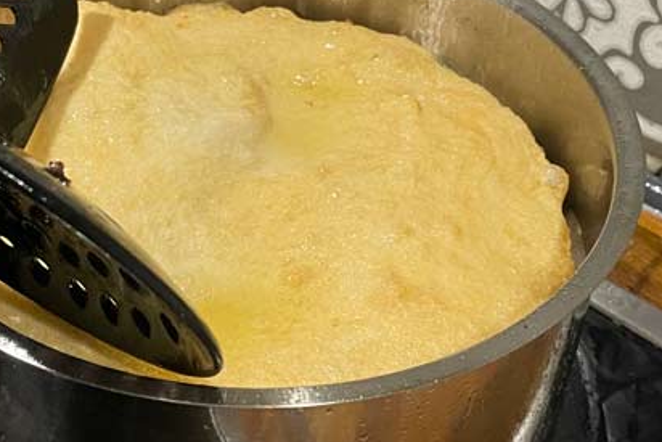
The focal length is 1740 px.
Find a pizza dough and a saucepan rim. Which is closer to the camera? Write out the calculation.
Pizza dough: at (296, 190), depth ≈ 55.5 cm
Saucepan rim: at (325, 391), depth ≈ 47.2 cm
Comparison: 47.2 < 55.5
Closer: saucepan rim
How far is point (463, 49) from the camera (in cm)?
61.5
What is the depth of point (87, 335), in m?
0.509
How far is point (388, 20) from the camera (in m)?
0.628
